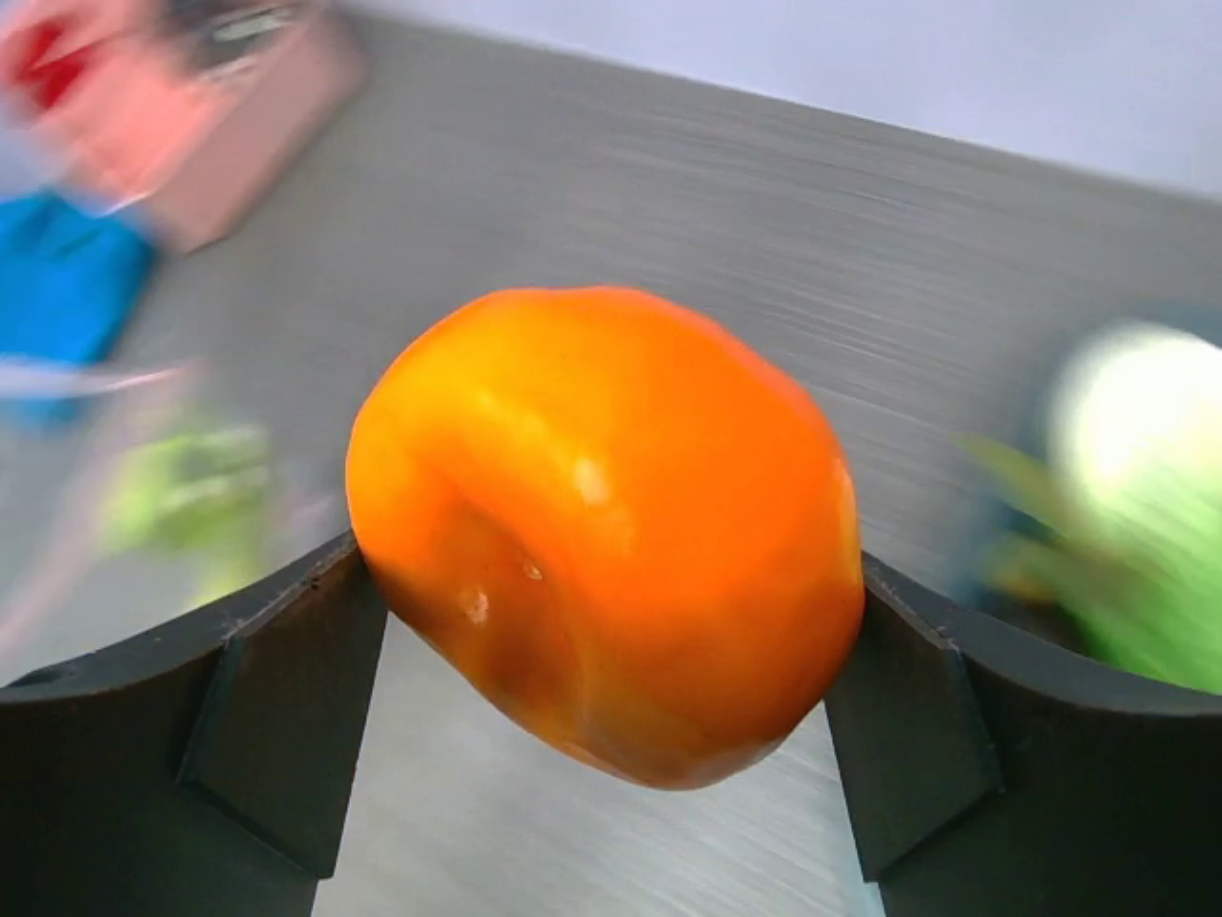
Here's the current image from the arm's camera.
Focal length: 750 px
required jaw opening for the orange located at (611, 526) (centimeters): 7.7
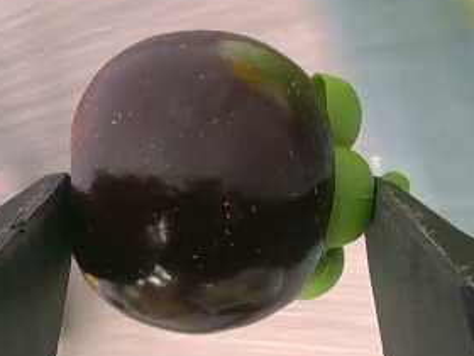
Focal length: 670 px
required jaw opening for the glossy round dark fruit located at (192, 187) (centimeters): 5.0
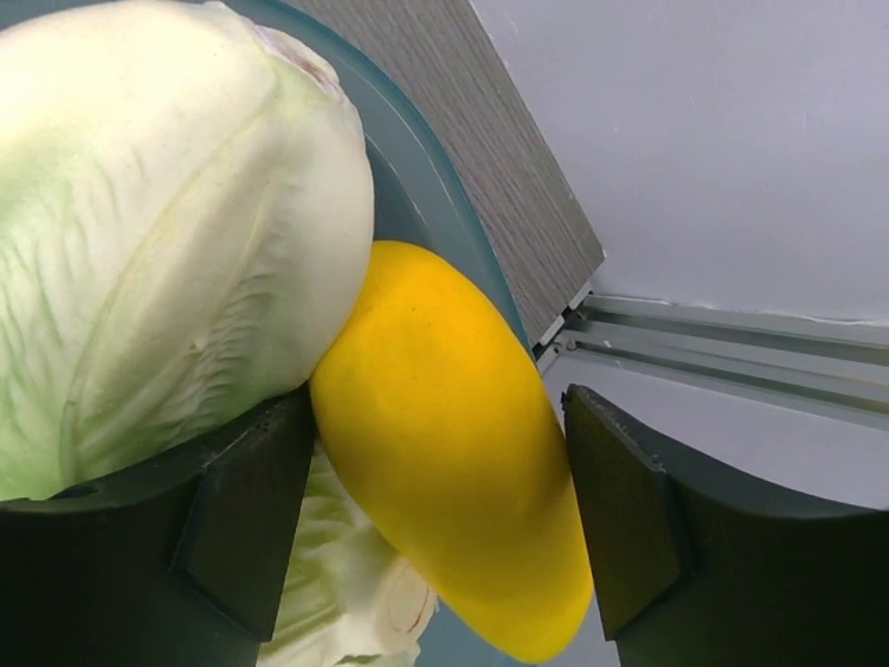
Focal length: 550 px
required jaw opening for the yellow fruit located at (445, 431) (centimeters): 5.1
